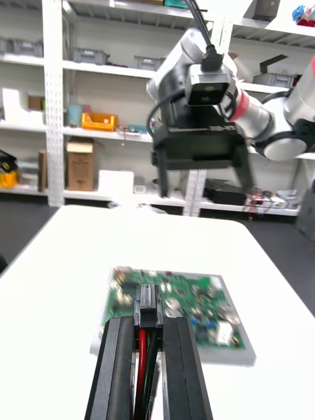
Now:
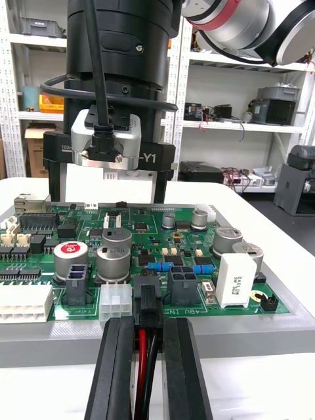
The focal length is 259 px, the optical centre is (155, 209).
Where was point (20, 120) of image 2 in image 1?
[64, 135]
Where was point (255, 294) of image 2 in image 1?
[233, 339]
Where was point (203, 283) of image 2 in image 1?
[210, 330]
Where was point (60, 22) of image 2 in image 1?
[105, 49]
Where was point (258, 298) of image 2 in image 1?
[234, 342]
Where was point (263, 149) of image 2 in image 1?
[289, 172]
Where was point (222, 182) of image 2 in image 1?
[244, 202]
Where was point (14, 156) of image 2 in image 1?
[55, 166]
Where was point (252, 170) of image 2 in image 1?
[275, 192]
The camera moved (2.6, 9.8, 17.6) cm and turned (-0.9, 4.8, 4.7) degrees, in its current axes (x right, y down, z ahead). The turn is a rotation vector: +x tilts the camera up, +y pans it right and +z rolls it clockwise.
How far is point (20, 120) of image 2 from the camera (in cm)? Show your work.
Same point in image 1: (64, 135)
Lens distortion: small
With the camera's turn undone = (64, 135) rotated by (0.9, -4.8, -4.7) degrees = (32, 137)
Disparity in y = 137 - 120 = 17 px
Pixels from centre = 137 - 209 = -72 px
Depth = (focal length * move down - pixels from centre * move ahead) / disparity = (259 * 9.8 - (-72) * 17.6) / 17 = (2538.2 - (-1267.2)) / 17 = 3805.4 / 17 = 223.8 cm
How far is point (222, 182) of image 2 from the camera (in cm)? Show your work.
Same point in image 1: (244, 202)
Lens distortion: small
With the camera's turn undone = (244, 202) rotated by (0.9, -4.8, -4.7) degrees = (219, 192)
Disparity in y = 192 - 182 = 10 px
Pixels from centre = 192 - 209 = -17 px
Depth = (focal length * move down - pixels from centre * move ahead) / disparity = (259 * 9.8 - (-17) * 17.6) / 10 = (2538.2 - (-299.2)) / 10 = 2837.4 / 10 = 283.7 cm
